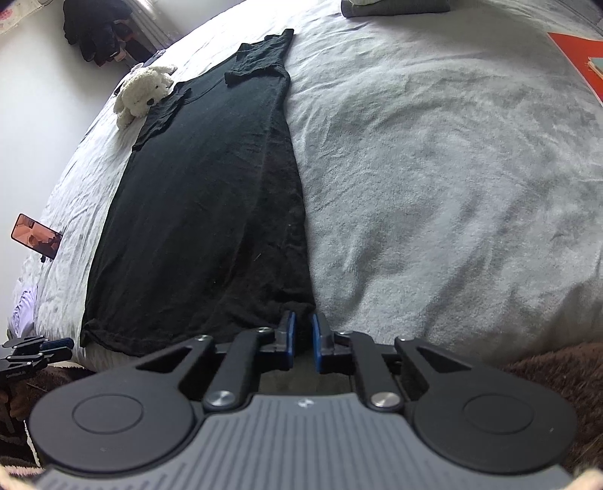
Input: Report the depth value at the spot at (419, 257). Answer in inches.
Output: 6.4 in
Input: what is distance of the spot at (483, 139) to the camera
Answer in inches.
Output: 6.8 in
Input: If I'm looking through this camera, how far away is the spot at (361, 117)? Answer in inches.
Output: 9.3 in
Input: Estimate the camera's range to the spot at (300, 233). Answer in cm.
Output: 20.6 cm
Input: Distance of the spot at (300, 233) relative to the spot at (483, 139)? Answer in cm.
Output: 16.3 cm
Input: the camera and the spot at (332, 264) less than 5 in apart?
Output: no
